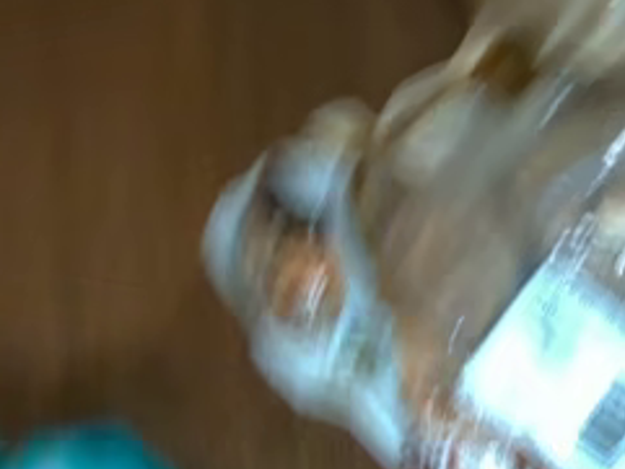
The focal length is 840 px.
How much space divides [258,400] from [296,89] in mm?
96

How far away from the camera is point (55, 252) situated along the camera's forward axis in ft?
0.90

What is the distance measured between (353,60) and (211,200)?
62mm

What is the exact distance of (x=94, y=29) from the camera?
11.43 inches

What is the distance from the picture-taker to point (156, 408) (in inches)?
10.02

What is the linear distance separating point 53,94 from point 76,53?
15mm

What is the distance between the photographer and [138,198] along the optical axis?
0.27m

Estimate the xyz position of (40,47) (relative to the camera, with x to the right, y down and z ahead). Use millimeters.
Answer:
(-86, -61, 293)

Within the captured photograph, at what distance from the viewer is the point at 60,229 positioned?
10.86 inches

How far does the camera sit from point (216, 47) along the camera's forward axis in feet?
0.91

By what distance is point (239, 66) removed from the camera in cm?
27.5

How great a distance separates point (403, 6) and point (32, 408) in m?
0.17

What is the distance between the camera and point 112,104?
0.925 ft

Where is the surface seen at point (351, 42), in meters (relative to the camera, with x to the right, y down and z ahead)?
(0.013, -0.061, 0.268)

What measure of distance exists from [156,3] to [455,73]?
104 mm

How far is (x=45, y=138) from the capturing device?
285 millimetres

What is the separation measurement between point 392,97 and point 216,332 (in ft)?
0.29

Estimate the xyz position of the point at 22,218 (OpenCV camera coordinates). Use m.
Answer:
(-0.088, -0.005, 0.280)
